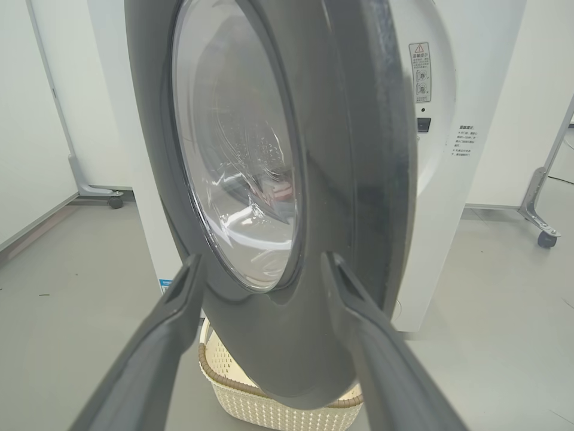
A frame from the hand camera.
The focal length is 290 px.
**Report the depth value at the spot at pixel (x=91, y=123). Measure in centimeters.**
The camera is 104.2 centimeters from the spot at pixel (x=91, y=123).

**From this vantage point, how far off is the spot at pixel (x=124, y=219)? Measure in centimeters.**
Maybe 111.4 centimeters.

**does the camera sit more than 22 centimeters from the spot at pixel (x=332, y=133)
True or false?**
false

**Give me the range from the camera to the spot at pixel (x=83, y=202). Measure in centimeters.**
Looks like 124.2 centimeters.

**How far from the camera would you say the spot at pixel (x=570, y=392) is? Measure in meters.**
The spot at pixel (x=570, y=392) sits about 0.571 meters away.

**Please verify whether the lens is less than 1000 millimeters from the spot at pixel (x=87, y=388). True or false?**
true

